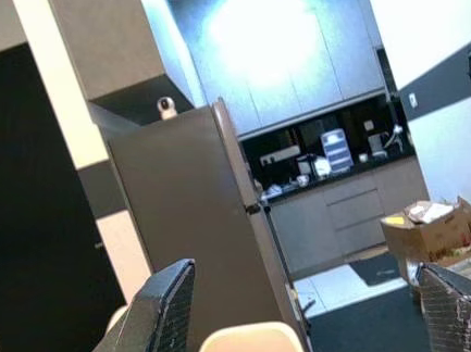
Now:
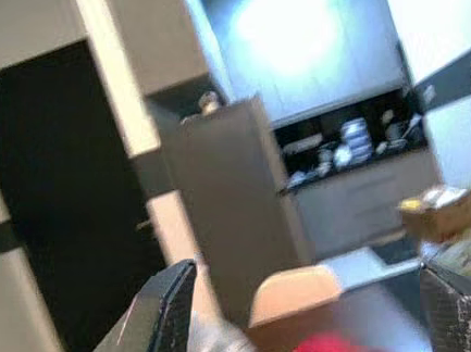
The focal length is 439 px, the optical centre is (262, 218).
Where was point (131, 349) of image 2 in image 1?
on the gripper
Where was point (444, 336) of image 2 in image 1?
on the gripper
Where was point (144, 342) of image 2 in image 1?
on the gripper
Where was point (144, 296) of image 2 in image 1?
on the gripper
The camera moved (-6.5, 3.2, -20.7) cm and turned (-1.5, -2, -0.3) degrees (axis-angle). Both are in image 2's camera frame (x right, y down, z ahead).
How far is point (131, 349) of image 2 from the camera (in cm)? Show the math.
In image 1: it moves with the camera, so can't triangulate
Depth ≈ 7.7 cm
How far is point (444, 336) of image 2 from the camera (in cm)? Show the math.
In image 1: it moves with the camera, so can't triangulate
Depth ≈ 9.7 cm
